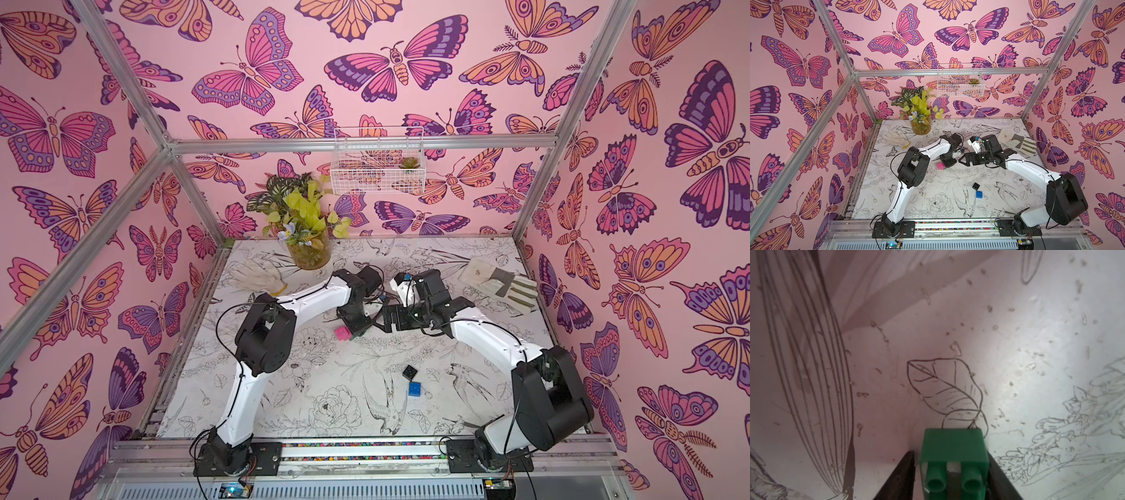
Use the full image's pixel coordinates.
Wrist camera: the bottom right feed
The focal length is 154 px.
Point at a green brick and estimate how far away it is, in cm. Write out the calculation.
Pixel: (954, 445)
Edge pixels: (920, 471), (988, 471)
Span in pixels = 988 - 920 = 68 px
Physical span: about 3.3 cm
Distance = focal length * physical span / span in pixels = 154 * 3.3 / 68 = 7.5 cm
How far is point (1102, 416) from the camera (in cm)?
8.0
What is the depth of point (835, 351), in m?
0.070
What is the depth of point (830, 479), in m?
0.106
